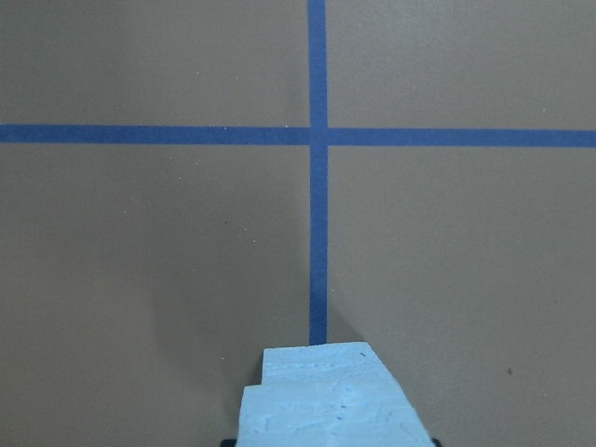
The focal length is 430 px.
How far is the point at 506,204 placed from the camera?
0.250 m

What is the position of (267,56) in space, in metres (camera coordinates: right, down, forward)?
(-0.017, -0.093, 0.239)

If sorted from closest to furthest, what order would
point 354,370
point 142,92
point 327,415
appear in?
point 327,415 < point 354,370 < point 142,92

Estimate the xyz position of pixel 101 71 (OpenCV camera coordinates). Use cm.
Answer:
(-10.7, -8.3, 23.4)

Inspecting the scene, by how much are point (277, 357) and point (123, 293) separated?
9.1 cm

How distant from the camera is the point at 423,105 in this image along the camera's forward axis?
0.245 m

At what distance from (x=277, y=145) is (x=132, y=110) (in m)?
0.081

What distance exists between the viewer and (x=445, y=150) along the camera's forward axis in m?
0.247

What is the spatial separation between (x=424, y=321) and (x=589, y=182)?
5.02 inches

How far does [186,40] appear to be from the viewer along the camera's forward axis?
9.29 inches

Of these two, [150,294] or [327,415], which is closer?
[327,415]

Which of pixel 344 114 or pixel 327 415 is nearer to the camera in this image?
pixel 327 415

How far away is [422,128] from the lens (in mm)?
246

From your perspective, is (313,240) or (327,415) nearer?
(327,415)

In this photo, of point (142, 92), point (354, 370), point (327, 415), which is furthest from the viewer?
point (142, 92)

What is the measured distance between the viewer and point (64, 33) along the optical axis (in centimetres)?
23.2

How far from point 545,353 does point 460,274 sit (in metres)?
0.070

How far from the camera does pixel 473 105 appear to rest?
247 mm

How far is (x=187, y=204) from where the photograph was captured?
9.40 inches

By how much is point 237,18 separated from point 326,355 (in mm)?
189

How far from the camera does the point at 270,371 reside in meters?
0.211

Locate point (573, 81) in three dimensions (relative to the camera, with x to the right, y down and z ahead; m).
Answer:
(0.160, -0.084, 0.250)
